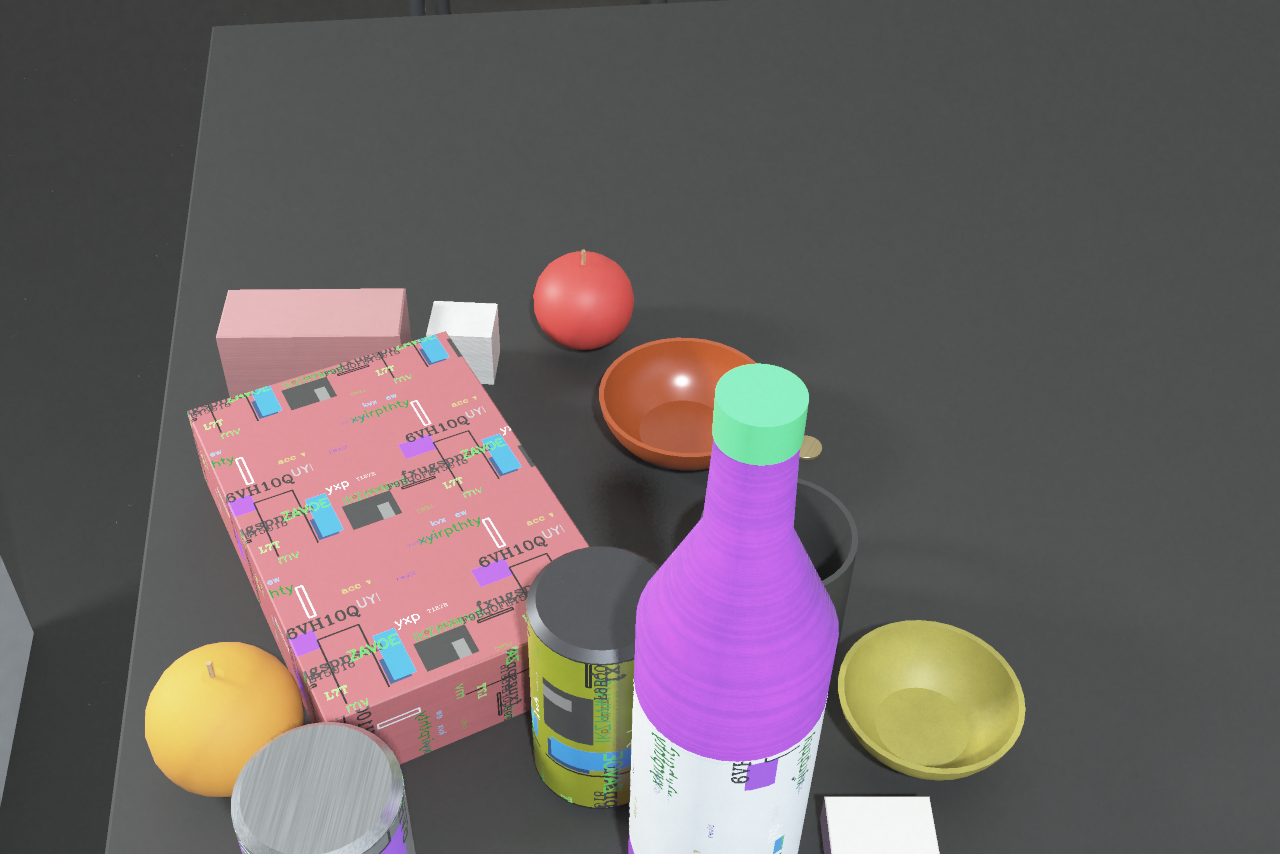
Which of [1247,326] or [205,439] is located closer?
[205,439]

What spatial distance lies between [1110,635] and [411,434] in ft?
1.292

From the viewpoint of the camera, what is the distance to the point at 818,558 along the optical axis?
0.775 metres

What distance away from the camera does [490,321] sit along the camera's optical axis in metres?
0.894

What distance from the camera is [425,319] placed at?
954 millimetres

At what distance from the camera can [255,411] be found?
2.648ft

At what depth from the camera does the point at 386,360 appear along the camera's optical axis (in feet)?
2.758

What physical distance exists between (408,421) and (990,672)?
13.34 inches

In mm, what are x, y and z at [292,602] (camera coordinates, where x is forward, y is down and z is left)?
(710, 86, 170)

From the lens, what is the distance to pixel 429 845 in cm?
67.8

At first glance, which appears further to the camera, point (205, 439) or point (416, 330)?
point (416, 330)

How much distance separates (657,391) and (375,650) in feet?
0.913

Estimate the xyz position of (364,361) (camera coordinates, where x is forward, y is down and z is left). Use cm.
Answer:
(83.9, -3.8, 16.0)

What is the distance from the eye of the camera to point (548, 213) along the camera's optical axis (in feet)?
3.422

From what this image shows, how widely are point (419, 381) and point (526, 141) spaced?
0.344 meters

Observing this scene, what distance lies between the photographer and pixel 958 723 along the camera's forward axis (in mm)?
729

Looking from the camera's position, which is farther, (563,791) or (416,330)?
(416,330)
